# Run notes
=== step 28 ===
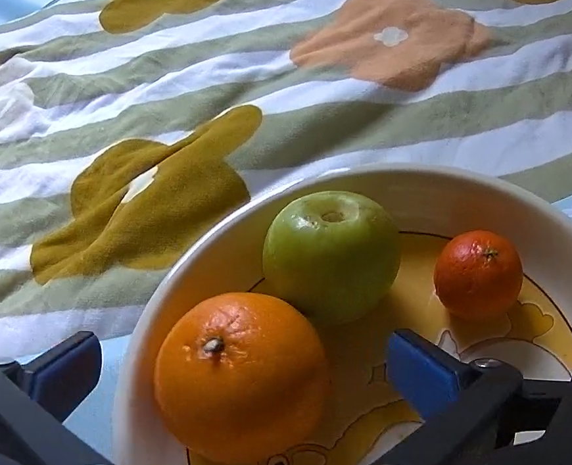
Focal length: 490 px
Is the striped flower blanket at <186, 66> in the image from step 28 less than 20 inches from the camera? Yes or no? no
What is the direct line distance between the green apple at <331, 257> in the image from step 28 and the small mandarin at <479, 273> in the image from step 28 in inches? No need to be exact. roughly 2 inches
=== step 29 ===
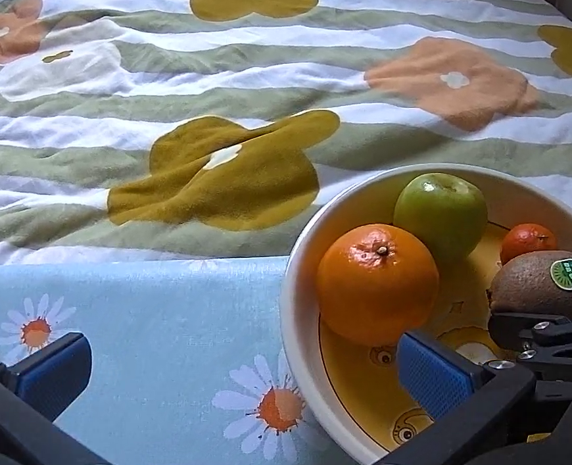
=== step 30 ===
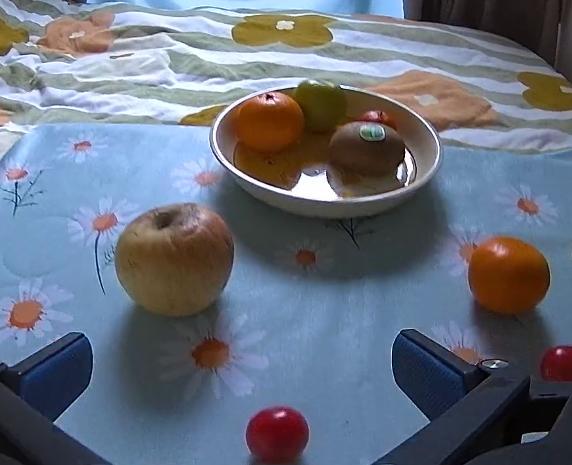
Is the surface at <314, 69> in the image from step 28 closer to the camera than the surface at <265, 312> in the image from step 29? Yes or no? no
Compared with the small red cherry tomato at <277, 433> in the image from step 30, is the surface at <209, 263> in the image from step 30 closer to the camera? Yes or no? no
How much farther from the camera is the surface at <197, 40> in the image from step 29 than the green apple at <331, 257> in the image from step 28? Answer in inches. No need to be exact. 26 inches
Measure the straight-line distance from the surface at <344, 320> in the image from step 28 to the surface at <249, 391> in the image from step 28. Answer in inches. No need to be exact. roughly 2 inches
